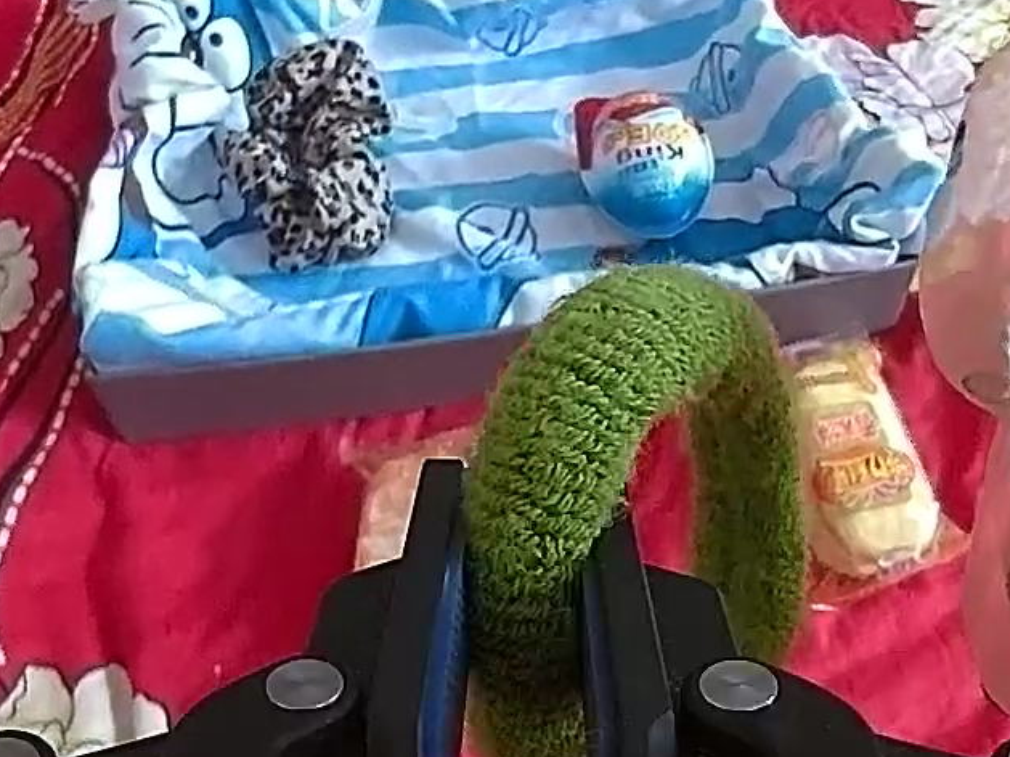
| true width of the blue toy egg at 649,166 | 5.8 centimetres |
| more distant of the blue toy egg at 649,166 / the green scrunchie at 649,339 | The blue toy egg |
